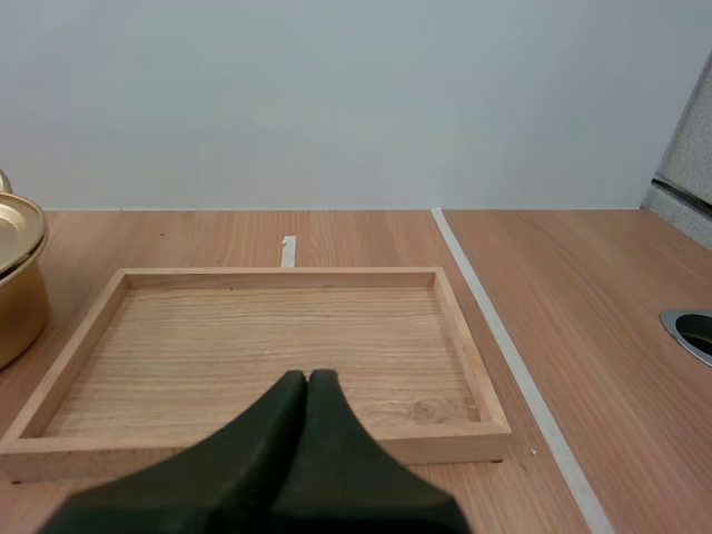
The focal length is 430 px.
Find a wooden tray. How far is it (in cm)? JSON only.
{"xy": [176, 349], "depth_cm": 28.7}
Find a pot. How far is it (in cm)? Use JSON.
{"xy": [23, 223], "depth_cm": 29.2}
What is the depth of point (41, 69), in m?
0.381
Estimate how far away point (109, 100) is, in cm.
40.0
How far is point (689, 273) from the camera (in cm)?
40.5
